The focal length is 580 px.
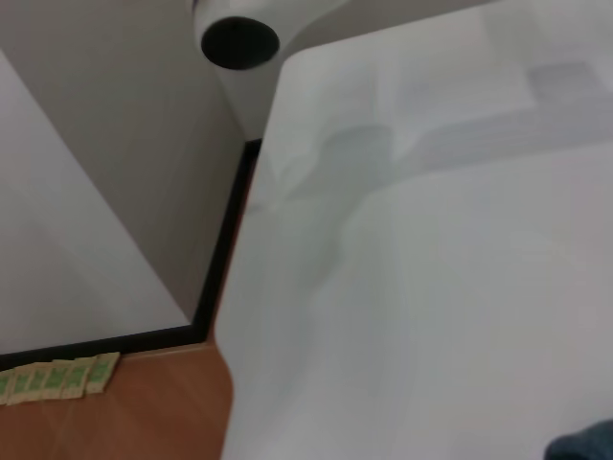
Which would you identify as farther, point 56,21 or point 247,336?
point 56,21

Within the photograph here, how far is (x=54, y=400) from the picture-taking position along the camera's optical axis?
4.674 feet

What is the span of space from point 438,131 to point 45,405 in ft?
4.327

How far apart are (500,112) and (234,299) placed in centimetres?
24.7

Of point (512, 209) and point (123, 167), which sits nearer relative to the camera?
point (512, 209)

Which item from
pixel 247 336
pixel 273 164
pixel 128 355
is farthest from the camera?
pixel 128 355

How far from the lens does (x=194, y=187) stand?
4.893 feet

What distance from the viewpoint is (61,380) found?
1449mm

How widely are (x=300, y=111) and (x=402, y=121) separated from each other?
0.108 metres

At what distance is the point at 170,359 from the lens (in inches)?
54.95

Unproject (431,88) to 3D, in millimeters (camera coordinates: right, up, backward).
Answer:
(102, 123, -501)

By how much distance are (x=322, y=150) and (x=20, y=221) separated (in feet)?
3.051

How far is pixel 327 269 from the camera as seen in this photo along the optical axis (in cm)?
37.9

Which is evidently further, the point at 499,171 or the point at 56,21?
the point at 56,21

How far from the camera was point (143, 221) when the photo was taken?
49.13 inches

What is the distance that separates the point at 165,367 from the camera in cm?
138.3

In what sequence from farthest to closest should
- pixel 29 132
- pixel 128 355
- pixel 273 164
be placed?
1. pixel 128 355
2. pixel 29 132
3. pixel 273 164

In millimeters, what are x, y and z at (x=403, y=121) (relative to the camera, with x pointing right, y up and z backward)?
(75, 91, -478)

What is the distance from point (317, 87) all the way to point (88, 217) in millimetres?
765

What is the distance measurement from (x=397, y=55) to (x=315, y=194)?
201mm

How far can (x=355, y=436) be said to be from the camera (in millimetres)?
287

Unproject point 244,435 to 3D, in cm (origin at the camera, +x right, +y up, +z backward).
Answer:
(-3.6, -10.7, -30.5)

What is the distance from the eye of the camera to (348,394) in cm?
30.6
